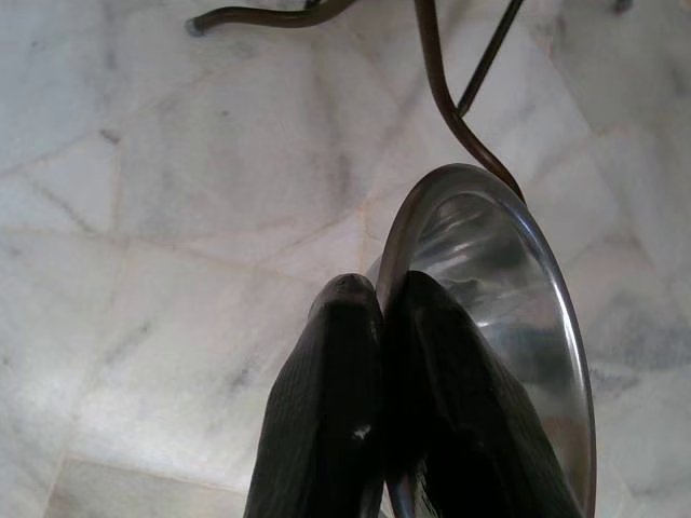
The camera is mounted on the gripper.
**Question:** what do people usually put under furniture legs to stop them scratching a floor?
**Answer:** Felt pads

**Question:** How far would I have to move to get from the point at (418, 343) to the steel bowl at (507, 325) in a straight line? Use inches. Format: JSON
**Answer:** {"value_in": 5}

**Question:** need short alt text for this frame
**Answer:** Gripper holding a metal bowl over marble floor

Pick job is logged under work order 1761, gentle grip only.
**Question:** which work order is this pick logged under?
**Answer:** Work order 1761

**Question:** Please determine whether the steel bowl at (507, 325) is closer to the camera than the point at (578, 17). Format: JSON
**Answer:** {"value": true}

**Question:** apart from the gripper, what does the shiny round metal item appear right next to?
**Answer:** It appears right next to a curved brown metal leg.

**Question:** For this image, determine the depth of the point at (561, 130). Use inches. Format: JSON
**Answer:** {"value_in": 32}

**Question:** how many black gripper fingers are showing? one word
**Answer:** Two

